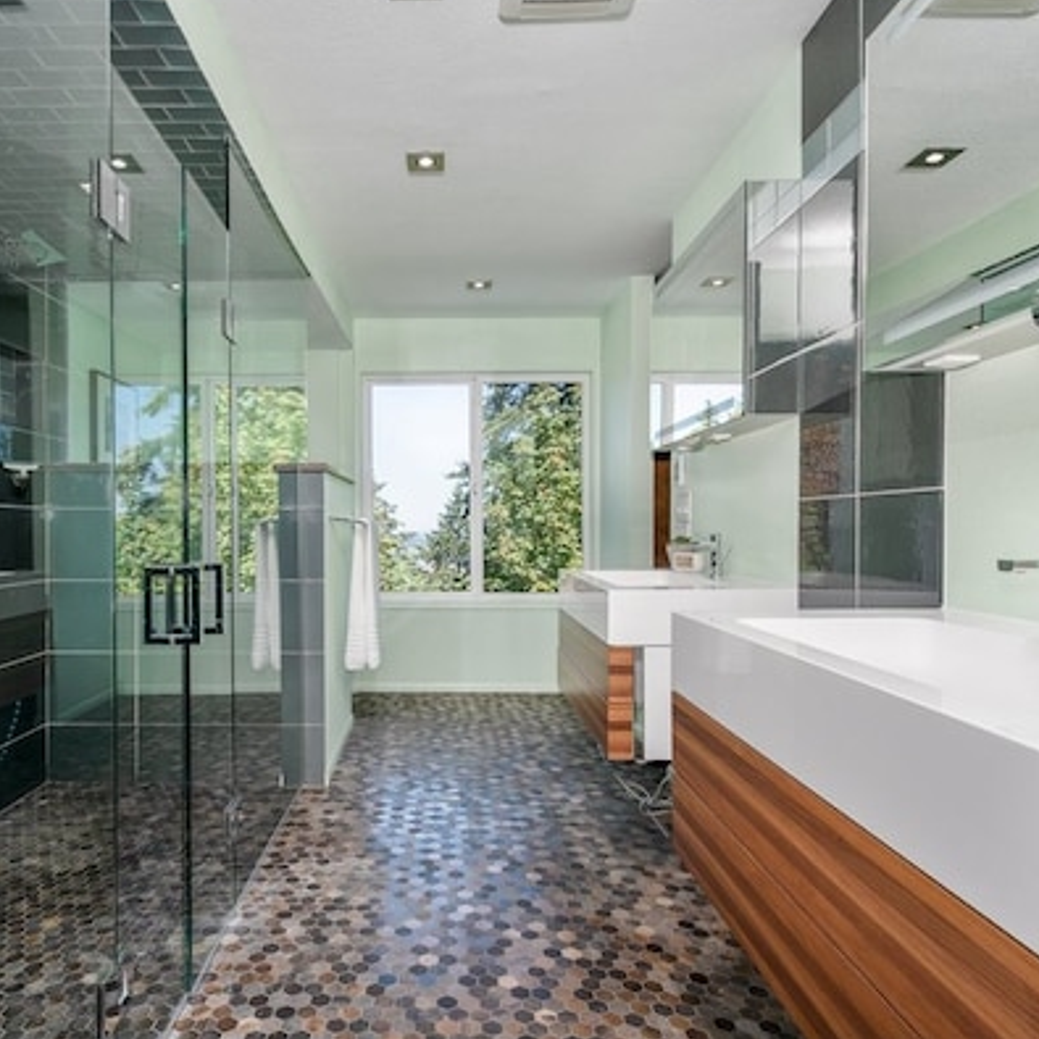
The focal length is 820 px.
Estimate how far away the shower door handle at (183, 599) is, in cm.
186.5
